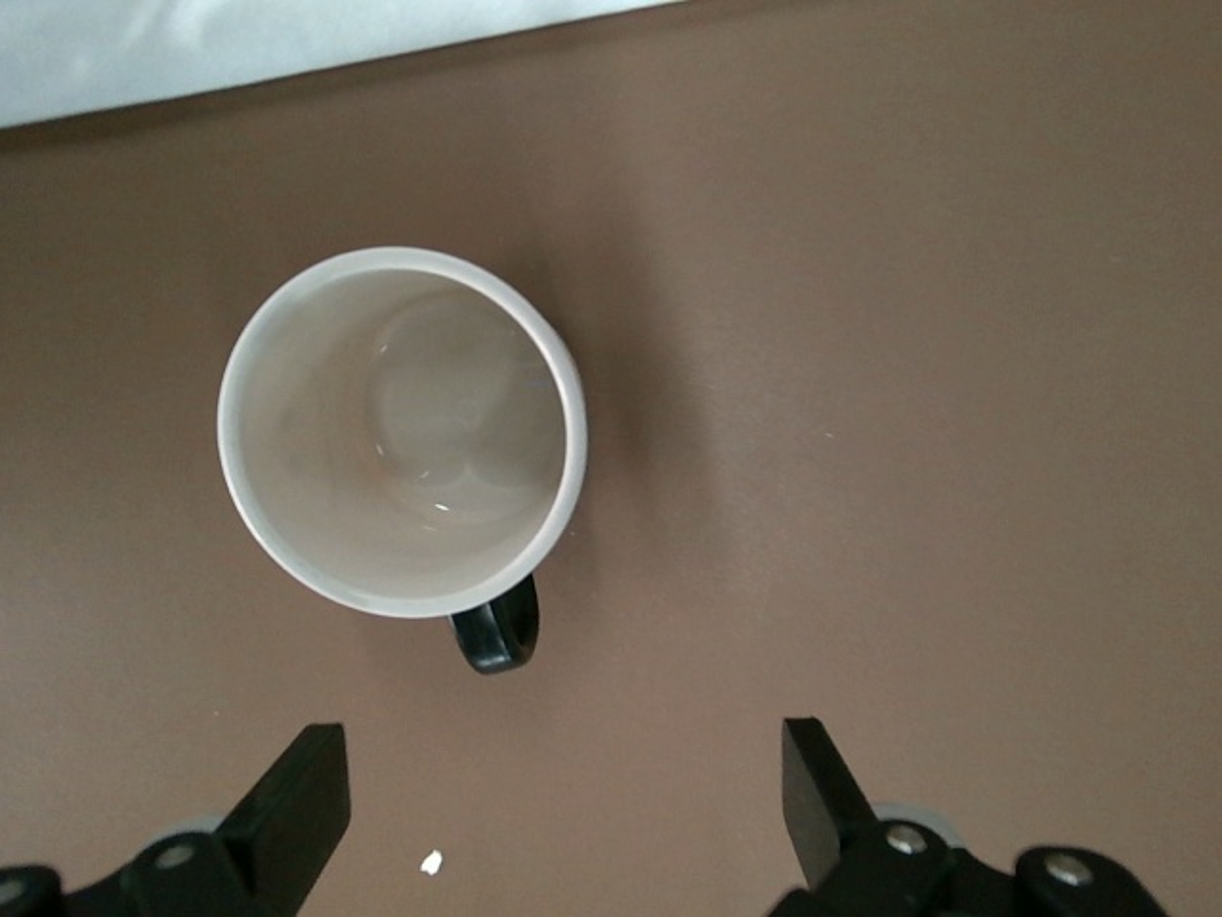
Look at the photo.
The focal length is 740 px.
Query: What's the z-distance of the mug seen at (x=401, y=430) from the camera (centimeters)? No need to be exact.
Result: 27 centimeters or so.
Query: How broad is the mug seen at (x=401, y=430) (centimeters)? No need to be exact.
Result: That'd be about 10 centimeters.
